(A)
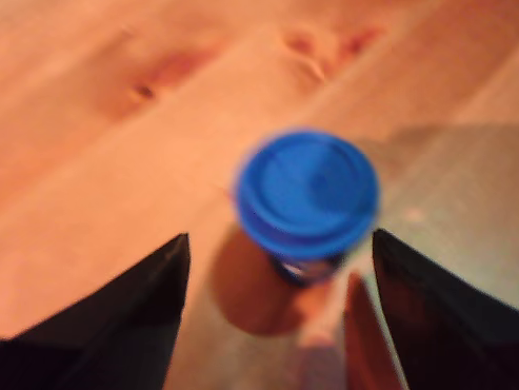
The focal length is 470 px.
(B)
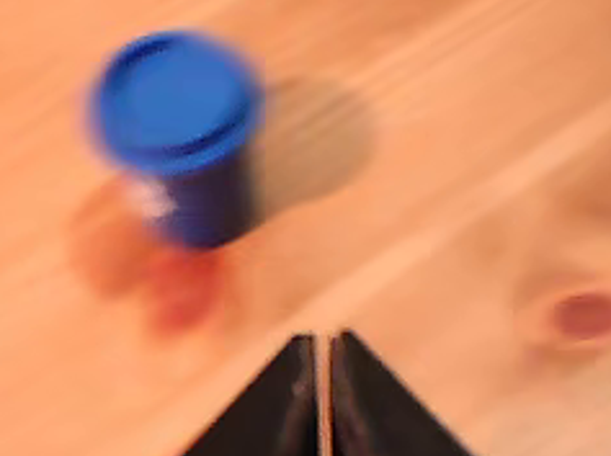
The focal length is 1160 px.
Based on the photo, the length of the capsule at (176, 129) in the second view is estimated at 5 centimetres.
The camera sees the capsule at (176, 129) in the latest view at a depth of 23 centimetres.
